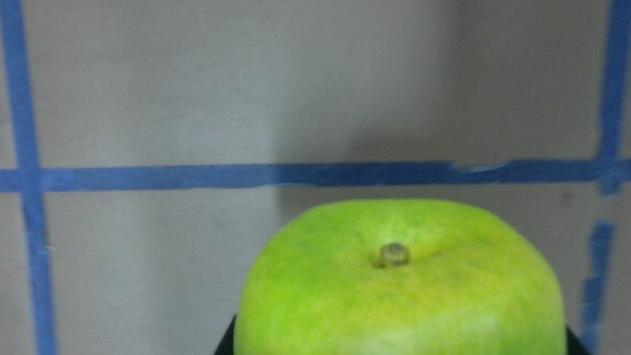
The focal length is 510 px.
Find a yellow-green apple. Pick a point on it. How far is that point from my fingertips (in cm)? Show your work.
Where the fingertips would meet: pixel (390, 326), depth ≈ 16.0 cm
Yellow-green apple: pixel (378, 302), depth ≈ 11.4 cm
Ahead = object depth - fingertip depth = 11.4 - 16.0 = -4.6 cm
Right of the fingertips ≈ -0.6 cm
Down from the fingertips ≈ -2.2 cm
Total distance = sqrt(ahead^2 + right^2 + down^2) = sqrt((-4.6)^2 + (-0.6)^2 + (-2.2)^2) = 5.1 cm
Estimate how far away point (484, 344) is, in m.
0.109
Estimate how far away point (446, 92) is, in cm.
19.2
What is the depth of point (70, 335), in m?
0.214
